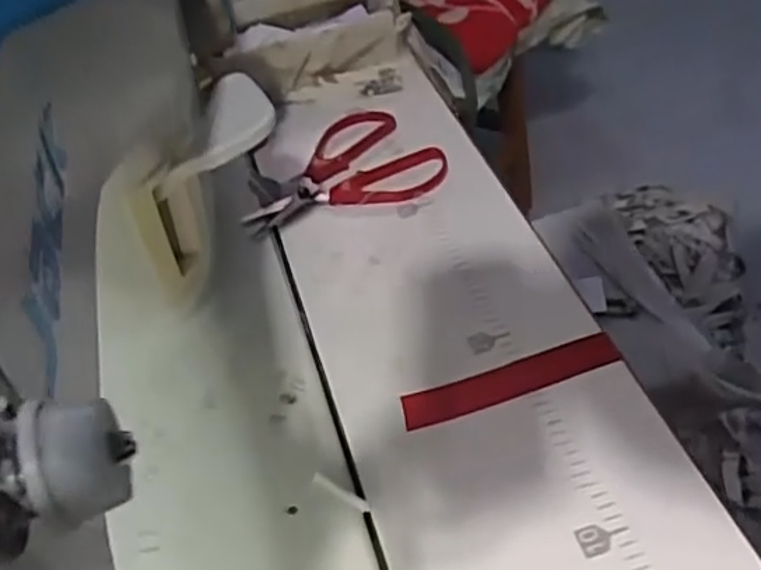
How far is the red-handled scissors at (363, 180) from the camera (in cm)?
44.7
